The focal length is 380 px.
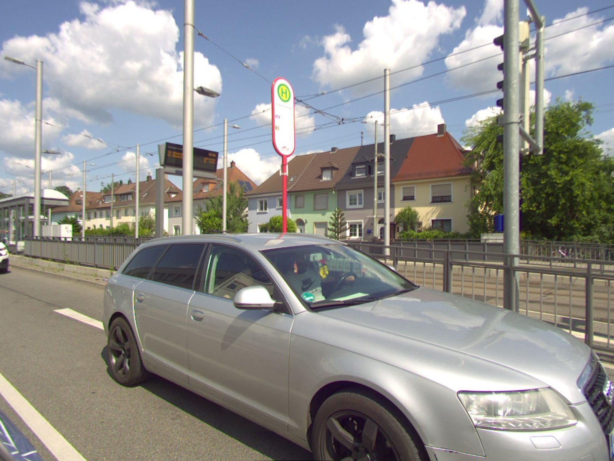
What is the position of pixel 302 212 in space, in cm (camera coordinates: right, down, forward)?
(-47, -185, 4099)

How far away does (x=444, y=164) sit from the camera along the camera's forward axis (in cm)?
3287

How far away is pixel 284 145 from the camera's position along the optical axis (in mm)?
6814

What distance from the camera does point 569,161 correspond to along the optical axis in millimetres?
22513

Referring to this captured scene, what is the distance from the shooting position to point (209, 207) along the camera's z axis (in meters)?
44.7

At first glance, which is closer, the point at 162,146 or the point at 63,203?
the point at 162,146

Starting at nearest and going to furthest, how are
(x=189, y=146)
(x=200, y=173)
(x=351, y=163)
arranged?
(x=189, y=146)
(x=200, y=173)
(x=351, y=163)

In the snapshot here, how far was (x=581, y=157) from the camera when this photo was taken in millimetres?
22609

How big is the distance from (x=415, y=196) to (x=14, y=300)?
29666 millimetres

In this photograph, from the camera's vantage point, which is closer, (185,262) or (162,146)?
(185,262)

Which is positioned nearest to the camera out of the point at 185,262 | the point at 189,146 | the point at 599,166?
the point at 185,262

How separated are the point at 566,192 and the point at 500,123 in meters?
22.1

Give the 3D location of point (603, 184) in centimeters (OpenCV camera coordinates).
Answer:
(1635, -248, 2136)

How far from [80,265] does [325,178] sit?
29903mm

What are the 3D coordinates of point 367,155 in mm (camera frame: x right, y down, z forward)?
(6354, -7610, 40157)

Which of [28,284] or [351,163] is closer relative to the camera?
[28,284]

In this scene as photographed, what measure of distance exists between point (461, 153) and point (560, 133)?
9656mm

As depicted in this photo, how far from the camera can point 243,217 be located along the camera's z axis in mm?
46444

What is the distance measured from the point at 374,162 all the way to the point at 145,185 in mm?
48204

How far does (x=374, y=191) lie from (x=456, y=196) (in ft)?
24.6

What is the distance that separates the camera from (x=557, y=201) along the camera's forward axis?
23172 millimetres

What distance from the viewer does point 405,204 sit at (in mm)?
33769

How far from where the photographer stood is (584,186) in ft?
72.0
